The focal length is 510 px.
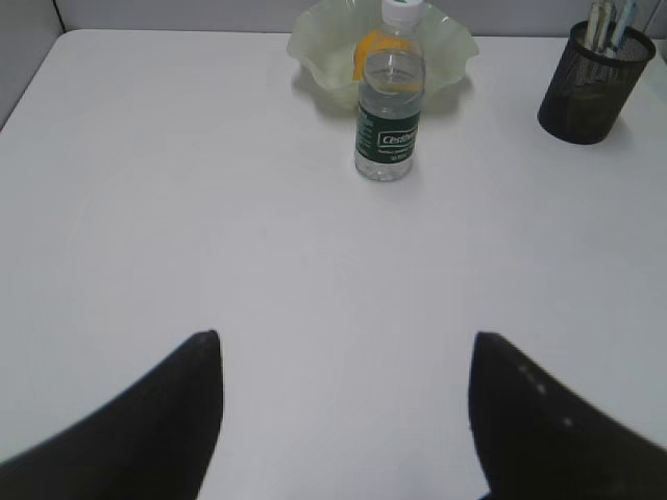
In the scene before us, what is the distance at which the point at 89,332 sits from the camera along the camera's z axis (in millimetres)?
379

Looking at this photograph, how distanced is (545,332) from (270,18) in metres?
0.514

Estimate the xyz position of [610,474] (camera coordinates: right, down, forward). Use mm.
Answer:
(35, 31, 66)

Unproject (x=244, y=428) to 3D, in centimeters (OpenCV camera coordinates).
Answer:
(-5.8, 13.0, 33.8)

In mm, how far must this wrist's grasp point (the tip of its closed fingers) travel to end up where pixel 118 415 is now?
53

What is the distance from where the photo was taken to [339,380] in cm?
36.3

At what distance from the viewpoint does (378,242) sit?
1.482ft

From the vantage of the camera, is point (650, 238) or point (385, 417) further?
point (650, 238)

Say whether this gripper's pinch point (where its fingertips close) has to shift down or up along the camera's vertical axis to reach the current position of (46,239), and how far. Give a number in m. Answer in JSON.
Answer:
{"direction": "up", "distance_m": 0.028}

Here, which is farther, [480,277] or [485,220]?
[485,220]

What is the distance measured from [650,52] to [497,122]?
0.508 ft

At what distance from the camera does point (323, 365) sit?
1.214 ft

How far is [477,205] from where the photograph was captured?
0.487m

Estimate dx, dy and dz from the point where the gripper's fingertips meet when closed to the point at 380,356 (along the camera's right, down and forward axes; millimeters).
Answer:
(32, 57, 257)

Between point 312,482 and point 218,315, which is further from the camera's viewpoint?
point 218,315

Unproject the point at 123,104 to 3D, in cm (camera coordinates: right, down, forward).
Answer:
(-23.2, -13.9, 57.0)

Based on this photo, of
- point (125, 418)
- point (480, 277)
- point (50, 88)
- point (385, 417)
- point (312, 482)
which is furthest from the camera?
point (50, 88)

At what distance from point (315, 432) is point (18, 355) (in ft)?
0.711

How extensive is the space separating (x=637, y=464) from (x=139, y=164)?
1.654 feet

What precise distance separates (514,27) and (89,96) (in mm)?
551

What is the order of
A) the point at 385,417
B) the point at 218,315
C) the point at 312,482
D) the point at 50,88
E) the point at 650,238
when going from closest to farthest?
the point at 312,482
the point at 385,417
the point at 218,315
the point at 650,238
the point at 50,88

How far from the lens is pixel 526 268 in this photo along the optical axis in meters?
0.440

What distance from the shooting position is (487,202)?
49.1cm

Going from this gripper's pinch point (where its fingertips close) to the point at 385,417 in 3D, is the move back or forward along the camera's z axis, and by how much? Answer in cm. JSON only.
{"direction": "forward", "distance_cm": 22.7}

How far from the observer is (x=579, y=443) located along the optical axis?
7.4 cm

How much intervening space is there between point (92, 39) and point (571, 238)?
2.006 ft

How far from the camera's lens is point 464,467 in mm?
328
